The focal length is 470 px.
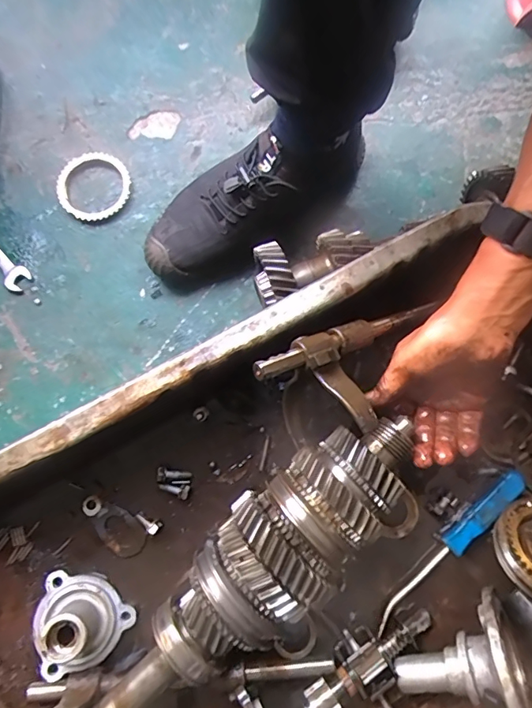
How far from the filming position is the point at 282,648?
404mm

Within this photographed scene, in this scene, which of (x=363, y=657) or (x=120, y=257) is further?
(x=120, y=257)

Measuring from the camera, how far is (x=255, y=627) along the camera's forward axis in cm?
36.5

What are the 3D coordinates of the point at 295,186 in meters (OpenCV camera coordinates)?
(0.027, -0.154, 0.432)

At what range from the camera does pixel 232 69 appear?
21.36 inches

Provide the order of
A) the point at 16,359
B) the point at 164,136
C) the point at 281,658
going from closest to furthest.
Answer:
the point at 281,658
the point at 16,359
the point at 164,136

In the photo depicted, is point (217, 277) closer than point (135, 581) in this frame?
No

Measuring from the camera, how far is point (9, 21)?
526 mm

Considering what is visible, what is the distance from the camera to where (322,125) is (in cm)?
39.1

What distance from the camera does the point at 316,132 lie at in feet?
1.302

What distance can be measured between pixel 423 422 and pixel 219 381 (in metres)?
0.186

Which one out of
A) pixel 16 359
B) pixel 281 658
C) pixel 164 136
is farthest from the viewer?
pixel 164 136

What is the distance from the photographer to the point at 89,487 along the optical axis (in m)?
0.429

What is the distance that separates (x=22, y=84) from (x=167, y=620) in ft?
1.847

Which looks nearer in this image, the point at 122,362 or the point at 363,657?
the point at 363,657

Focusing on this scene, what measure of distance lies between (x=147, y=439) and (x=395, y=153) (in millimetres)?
406

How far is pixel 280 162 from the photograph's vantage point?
0.421m

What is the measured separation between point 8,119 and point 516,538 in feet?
2.113

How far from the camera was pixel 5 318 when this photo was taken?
0.480 metres

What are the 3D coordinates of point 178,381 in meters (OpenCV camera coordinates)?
(-0.069, 0.022, 0.371)

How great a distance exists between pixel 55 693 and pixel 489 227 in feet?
1.684

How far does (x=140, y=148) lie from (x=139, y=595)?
45.9 cm

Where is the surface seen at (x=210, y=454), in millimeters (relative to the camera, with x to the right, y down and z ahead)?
(-53, 95, 445)
